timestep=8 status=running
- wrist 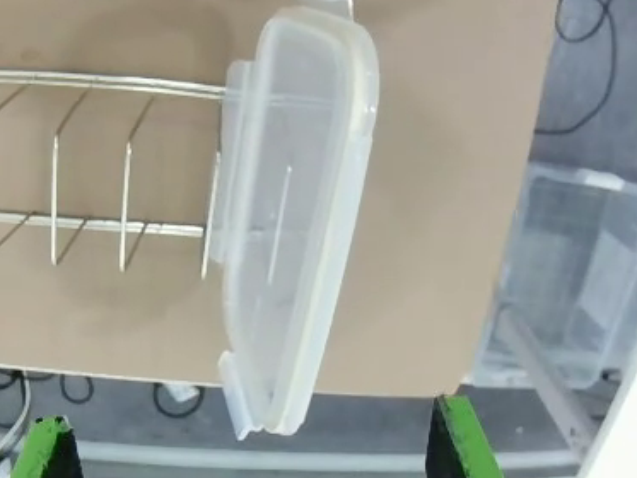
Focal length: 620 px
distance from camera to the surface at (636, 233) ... 131.6 cm.
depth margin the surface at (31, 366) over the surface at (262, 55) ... 9.1 cm.
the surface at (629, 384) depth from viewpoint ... 49.3 cm.
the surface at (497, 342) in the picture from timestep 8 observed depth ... 130.6 cm.
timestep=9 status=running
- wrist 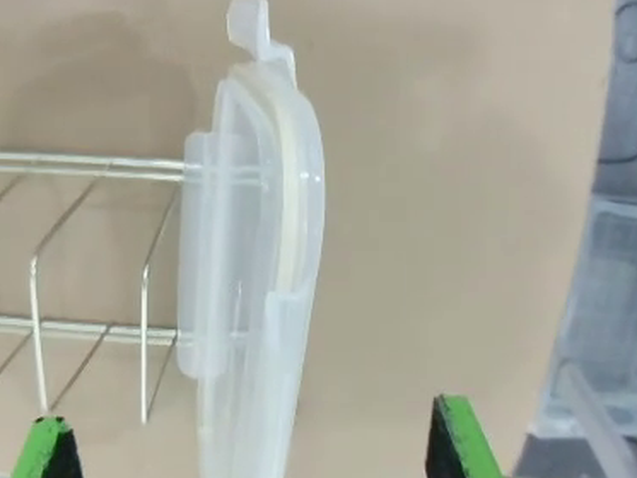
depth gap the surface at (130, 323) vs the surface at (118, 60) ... 4.6 cm.
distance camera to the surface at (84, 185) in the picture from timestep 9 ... 28.4 cm.
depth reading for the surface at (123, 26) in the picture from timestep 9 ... 26.0 cm.
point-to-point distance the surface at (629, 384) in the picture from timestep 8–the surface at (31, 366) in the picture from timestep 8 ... 49.0 cm.
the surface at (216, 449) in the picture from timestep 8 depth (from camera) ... 150.8 cm.
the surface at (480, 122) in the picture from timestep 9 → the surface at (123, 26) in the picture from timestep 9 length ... 16.8 cm.
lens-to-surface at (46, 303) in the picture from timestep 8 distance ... 38.9 cm.
